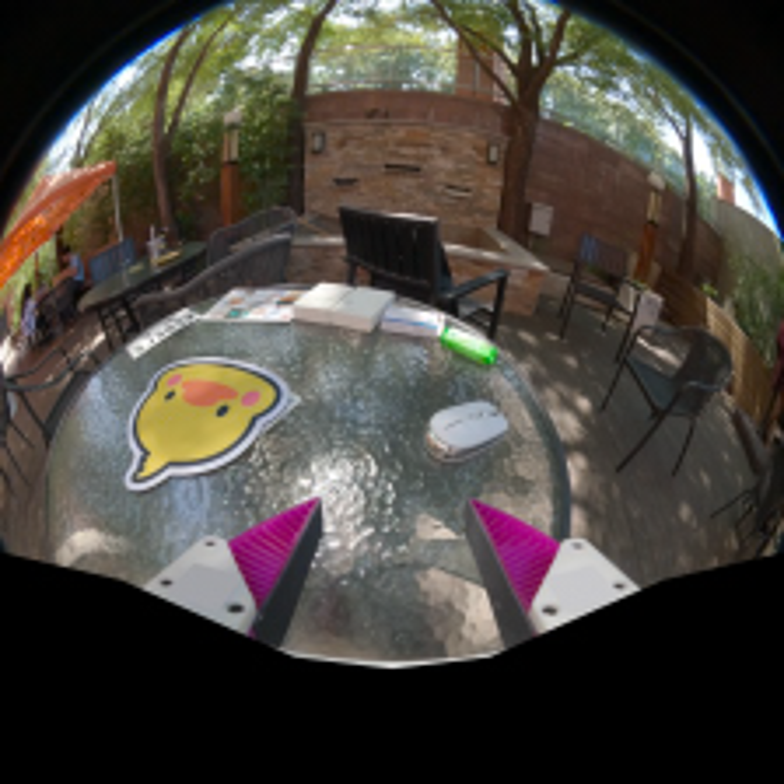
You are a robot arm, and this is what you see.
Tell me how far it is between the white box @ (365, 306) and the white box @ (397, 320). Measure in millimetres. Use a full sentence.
Going straight from the white box @ (365, 306) to the white box @ (397, 320) covers 62 millimeters.

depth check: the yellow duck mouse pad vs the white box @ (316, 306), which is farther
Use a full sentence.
Between the white box @ (316, 306) and the yellow duck mouse pad, the one that lies farther from the camera is the white box.

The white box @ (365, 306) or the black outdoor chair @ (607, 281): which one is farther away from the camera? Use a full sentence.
In terms of distance to the camera, between the white box @ (365, 306) and the black outdoor chair @ (607, 281) the larger belongs to the black outdoor chair.

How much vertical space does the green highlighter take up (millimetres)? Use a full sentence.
The green highlighter rises 17 millimeters from the tabletop.

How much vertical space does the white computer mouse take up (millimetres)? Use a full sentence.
As it sits, the white computer mouse is 21 millimeters tall.

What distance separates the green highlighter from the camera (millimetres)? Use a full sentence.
Relative to the camera, the green highlighter sits at a depth of 455 millimeters.

